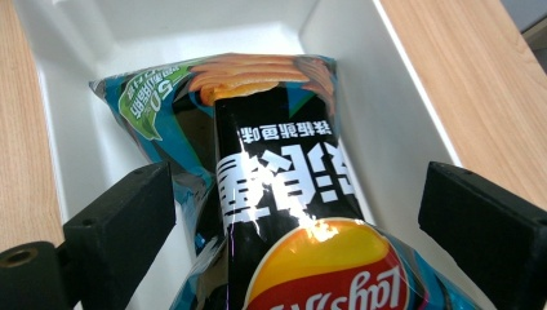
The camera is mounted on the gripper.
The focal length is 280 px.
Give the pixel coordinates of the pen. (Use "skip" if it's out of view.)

skip

